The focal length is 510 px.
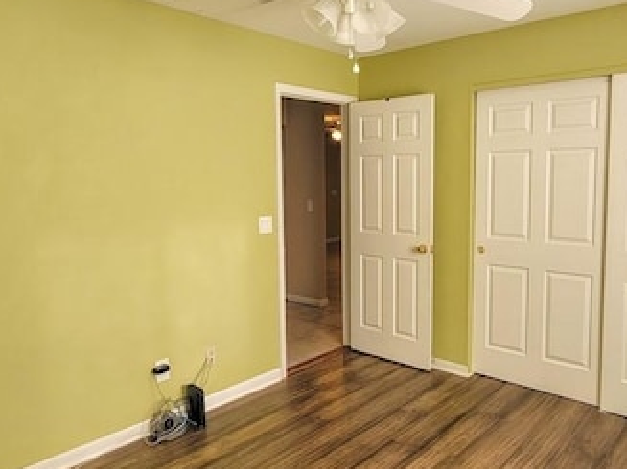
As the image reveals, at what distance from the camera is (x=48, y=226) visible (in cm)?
255

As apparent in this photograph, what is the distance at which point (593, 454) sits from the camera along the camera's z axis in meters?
2.61

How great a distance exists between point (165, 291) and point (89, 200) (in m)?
0.69

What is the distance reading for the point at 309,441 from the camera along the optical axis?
2.85m

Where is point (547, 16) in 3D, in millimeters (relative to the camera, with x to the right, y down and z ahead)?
(1434, -1337, 2965)

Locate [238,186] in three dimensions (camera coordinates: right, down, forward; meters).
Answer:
(-0.48, -0.32, 3.37)

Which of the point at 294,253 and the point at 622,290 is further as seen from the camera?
the point at 294,253

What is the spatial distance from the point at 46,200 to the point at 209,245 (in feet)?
3.22

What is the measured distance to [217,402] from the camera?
3.32 m

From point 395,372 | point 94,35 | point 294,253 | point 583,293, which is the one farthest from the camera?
point 294,253

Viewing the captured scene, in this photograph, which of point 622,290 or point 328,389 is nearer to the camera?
point 622,290

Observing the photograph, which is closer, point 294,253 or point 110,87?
point 110,87

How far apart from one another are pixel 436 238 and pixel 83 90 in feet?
8.13

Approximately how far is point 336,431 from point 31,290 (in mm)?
1748

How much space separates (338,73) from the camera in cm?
397

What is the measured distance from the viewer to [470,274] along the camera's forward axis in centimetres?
361

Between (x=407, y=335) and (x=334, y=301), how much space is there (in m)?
2.12

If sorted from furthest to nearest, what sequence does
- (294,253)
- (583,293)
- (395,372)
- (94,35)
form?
1. (294,253)
2. (395,372)
3. (583,293)
4. (94,35)

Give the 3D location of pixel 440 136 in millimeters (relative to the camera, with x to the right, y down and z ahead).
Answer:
(933, -718, 3633)

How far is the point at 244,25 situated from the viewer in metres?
3.25

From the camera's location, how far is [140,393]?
2967 mm

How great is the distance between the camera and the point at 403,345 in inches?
154

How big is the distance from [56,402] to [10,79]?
1.57 m
